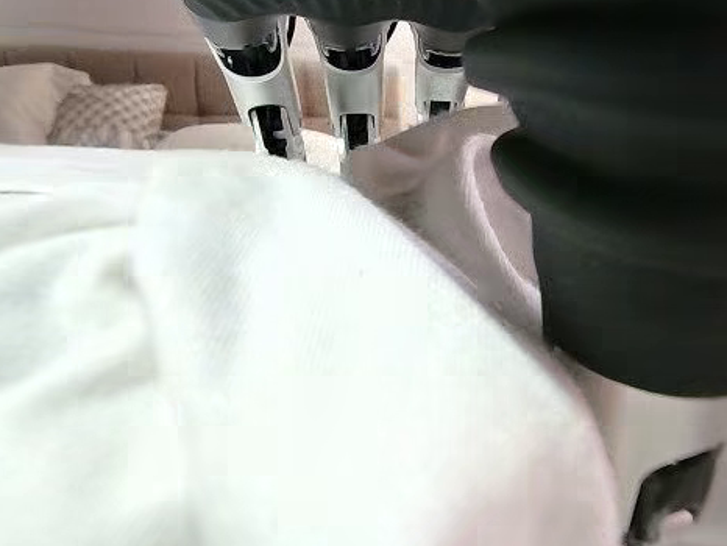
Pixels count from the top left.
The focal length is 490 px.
Q1. Estimate depth: the spot at x=507, y=510.
A1. 0.067 meters

Q2. I want to know how far the spot at x=89, y=526 is from the camera.
A2. 0.078 meters

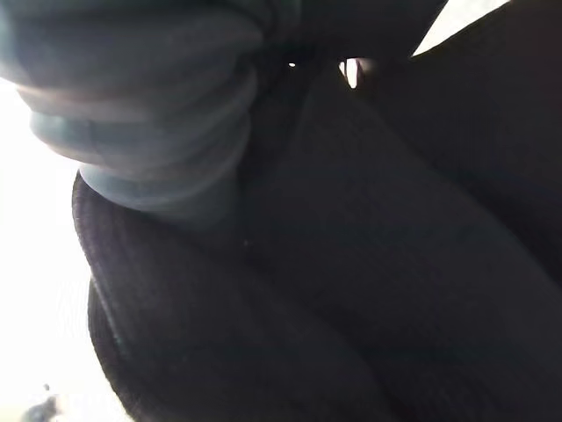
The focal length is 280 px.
Q3. Estimate depth: the spot at x=371, y=53.
A3. 0.082 meters

Q4. I want to know how far the spot at x=92, y=207 is from the camera.
A4. 0.062 meters

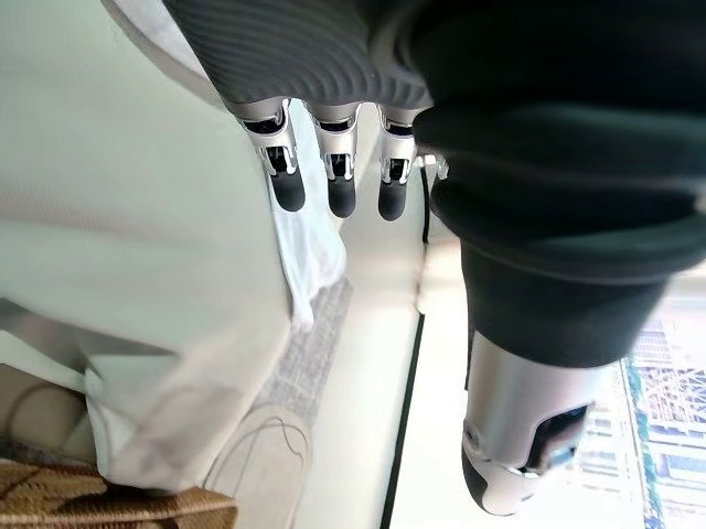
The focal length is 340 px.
Q5. Estimate depth: the spot at x=189, y=81.
A5. 0.215 meters

Q6. I want to know how far the spot at x=484, y=423 is from the camera.
A6. 0.093 meters

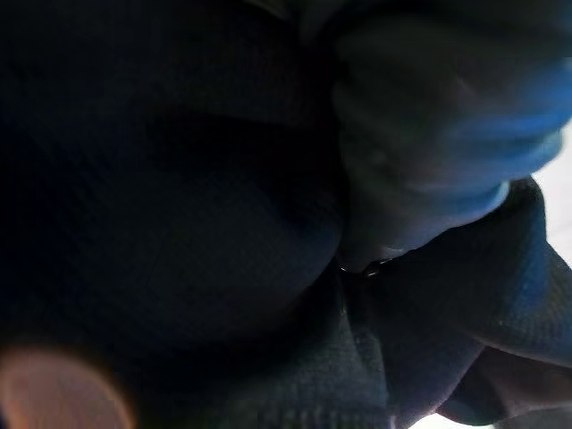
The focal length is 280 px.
Q7. Estimate depth: the spot at x=206, y=249.
A7. 0.060 meters

Q8. I want to know how far the spot at x=249, y=322 is from the camera.
A8. 0.063 meters

